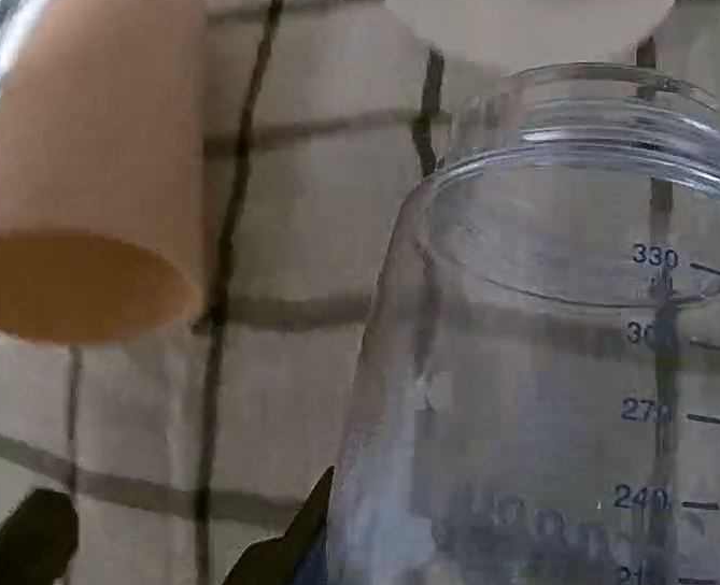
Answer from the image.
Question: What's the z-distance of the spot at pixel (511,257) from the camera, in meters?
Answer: 0.088 meters

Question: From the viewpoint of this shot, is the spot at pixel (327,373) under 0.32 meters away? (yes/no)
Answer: yes

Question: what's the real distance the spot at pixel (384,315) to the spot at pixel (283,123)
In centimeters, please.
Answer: 11.4 centimeters

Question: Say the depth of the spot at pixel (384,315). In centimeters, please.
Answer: 9.8 centimeters

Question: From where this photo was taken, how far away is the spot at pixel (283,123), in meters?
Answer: 0.195 meters

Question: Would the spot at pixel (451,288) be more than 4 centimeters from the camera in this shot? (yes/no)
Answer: yes

